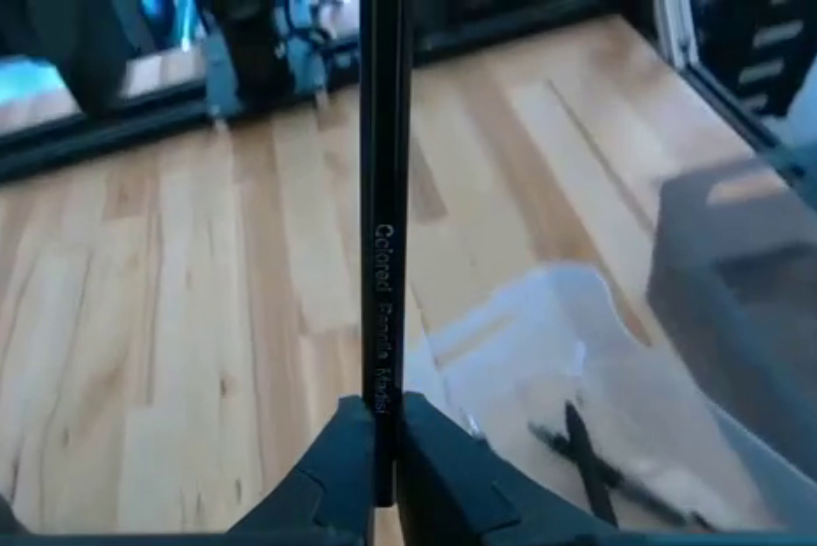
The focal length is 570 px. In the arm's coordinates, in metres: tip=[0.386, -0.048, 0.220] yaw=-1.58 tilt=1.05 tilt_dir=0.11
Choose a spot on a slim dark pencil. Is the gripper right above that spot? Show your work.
Slim dark pencil: at (379, 264)
Where the gripper would land: (380, 420)
Offset right in the image ≈ 0.005 m
Offset up in the image ≈ 0.008 m
Image right, in the arm's axes = (cos(yaw), sin(yaw)) = (cos(-1.58), sin(-1.58)) = (-0.009, -1.000)
Image up, in the arm's axes = (-sin(yaw), cos(yaw)) = (1.000, -0.009)
Move = offset right × image right + offset up × image up = 0.005 × (-0.009, -1.000) + 0.008 × (1.000, -0.009) = (0.008, -0.005) m
Target = tip + move = (0.386, -0.048) + (0.008, -0.005) = (0.394, -0.053) m
Length of the move = √(0.008² + (-0.005)²) = 0.009 m
Lined up (within 0.02 m)? 0.009 < 0.02, so yes
